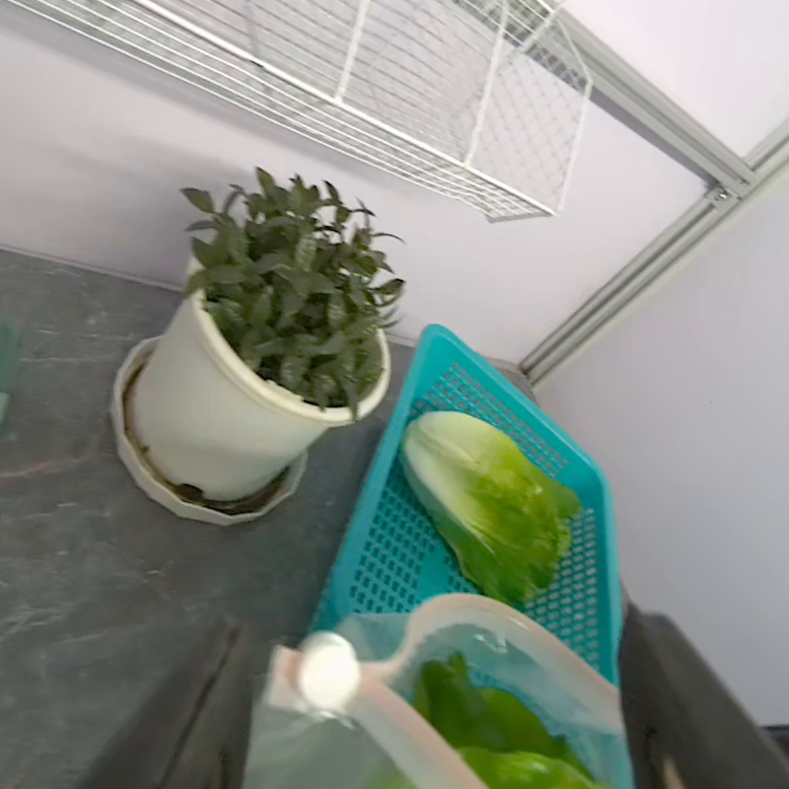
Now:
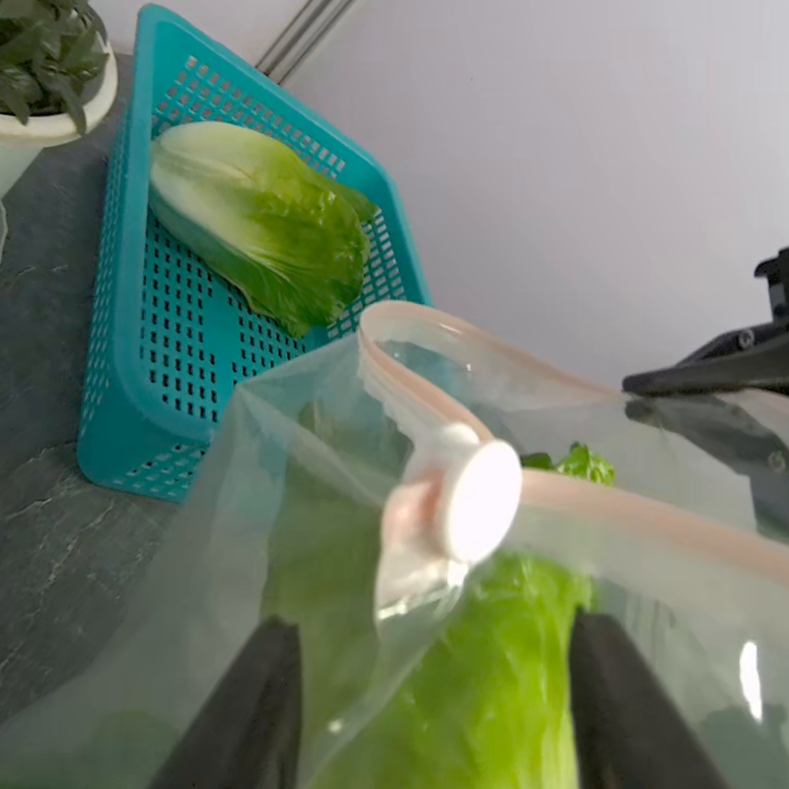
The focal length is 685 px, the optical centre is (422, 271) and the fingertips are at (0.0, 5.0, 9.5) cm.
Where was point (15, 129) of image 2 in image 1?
[316, 414]
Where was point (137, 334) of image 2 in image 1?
[361, 567]
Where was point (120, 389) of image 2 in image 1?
[333, 605]
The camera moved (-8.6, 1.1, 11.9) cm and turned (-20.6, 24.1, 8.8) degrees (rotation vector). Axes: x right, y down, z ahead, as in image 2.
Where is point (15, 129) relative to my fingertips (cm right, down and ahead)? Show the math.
Match in image 1: (316, 414)
Lens distortion: small, but non-square pixels can throw off triangulation
Depth by eye ≈ 27.0 cm
Right of the camera ≈ -16.1 cm
Down from the camera ≈ -5.2 cm
Offset = (right, down, depth) − fingertips = (-16.1, -5.2, 27.0) − (0.0, 5.0, 9.5) = (-16.1, -10.2, 17.5) cm
Would closing now pinch that exact spot? no
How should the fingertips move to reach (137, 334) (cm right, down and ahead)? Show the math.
Match in image 1: (361, 567)
Lens distortion: small, but non-square pixels can throw off triangulation
Depth by eye ≈ 32.5 cm
Right of the camera ≈ -13.6 cm
Down from the camera ≈ 2.8 cm
Offset = (right, down, depth) − fingertips = (-13.6, 2.8, 32.5) − (0.0, 5.0, 9.5) = (-13.6, -2.2, 23.0) cm
Would closing now pinch that exact spot? no
